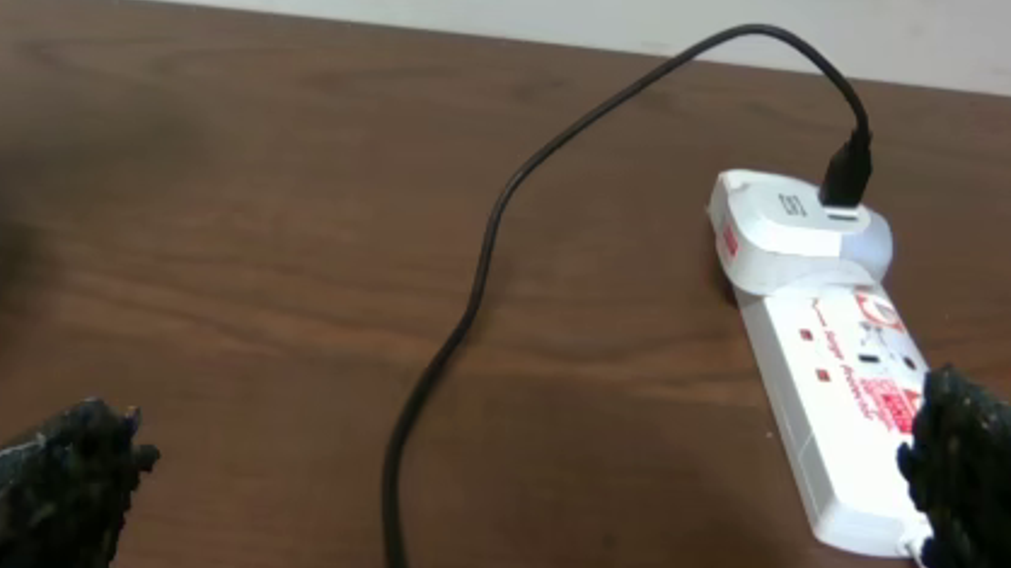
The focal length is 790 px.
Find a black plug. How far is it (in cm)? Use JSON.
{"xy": [847, 175], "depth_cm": 37.2}
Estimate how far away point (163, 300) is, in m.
0.334
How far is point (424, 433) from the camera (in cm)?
29.0
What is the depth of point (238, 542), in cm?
24.8
